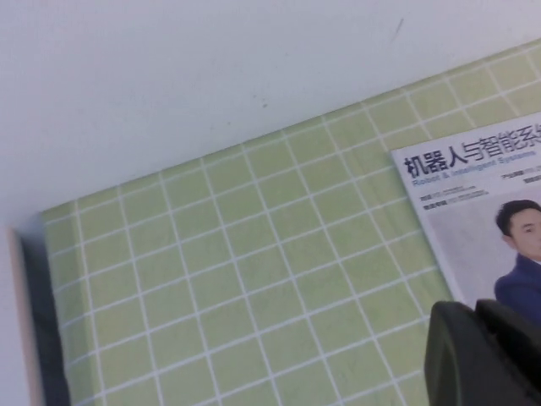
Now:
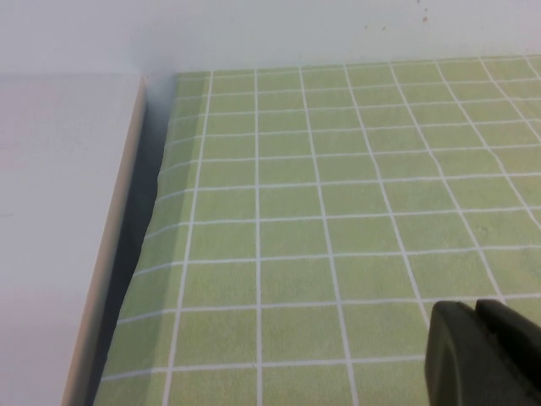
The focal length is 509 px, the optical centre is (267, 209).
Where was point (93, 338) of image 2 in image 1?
out of view
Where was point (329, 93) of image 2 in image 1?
[194, 210]
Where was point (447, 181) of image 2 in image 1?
[310, 317]
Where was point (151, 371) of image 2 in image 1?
out of view
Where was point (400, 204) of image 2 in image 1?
[277, 359]
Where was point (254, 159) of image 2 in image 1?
[145, 331]
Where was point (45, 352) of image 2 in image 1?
out of view
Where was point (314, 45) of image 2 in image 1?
[166, 153]
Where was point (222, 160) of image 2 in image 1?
[117, 341]
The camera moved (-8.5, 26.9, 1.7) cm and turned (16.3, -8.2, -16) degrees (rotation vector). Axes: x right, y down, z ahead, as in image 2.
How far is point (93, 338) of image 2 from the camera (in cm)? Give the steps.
Match in image 1: out of view, so can't triangulate
Depth by eye ≈ 32.3 cm
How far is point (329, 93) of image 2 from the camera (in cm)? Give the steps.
Match in image 1: (194, 210)
Lens distortion: small
Without the rotation = (194, 210) rotated by (-16.3, 8.2, 16) degrees = (248, 346)
Disparity in y = 346 - 93 = 253 px
Pixels from centre = 346 - 209 = 137 px
Depth = (focal length × move down - pixels from centre × move ahead) / disparity = (509 × 26.9 - 137 × 1.7) / 253 = (13692.1 - 232.9) / 253 = 13459.2 / 253 = 53.2 cm
